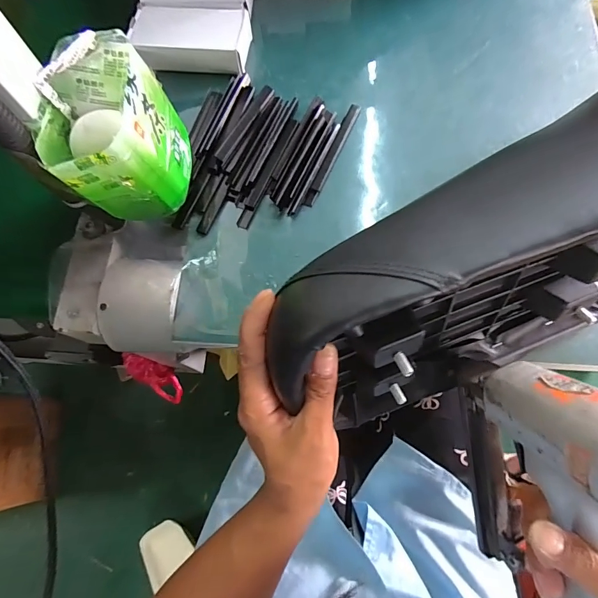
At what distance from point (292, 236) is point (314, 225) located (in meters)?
0.024

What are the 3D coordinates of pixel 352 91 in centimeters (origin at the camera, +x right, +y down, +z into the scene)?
(5.9, -22.8, 41.6)

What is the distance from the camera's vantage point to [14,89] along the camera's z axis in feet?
0.810

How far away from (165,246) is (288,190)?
13.4 centimetres

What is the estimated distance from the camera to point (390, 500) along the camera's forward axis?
0.421 meters

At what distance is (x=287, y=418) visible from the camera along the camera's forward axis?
0.742 feet

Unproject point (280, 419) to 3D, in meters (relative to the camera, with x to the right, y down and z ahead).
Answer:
(-0.011, 0.072, 0.226)

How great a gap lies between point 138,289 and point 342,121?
26.9cm

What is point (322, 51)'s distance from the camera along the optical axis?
17.60 inches

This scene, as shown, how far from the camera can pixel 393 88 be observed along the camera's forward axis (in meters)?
0.419

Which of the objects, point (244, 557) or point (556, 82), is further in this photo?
point (556, 82)

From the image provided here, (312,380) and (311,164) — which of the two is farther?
(311,164)

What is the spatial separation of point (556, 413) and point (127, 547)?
113.1cm

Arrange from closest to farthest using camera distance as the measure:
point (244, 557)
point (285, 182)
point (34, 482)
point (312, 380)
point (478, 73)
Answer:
point (312, 380), point (244, 557), point (285, 182), point (478, 73), point (34, 482)

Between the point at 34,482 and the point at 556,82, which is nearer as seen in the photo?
the point at 556,82

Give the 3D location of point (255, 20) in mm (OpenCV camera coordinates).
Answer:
(-58, -369, 502)

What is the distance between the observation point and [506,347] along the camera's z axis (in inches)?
11.99

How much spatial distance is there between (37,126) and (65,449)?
102.0cm

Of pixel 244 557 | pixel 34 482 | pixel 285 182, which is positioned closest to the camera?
pixel 244 557

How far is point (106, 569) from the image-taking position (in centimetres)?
94.4

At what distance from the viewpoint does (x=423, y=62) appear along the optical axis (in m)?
0.428

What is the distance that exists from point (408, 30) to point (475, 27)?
0.251 ft

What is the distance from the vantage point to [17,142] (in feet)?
0.865
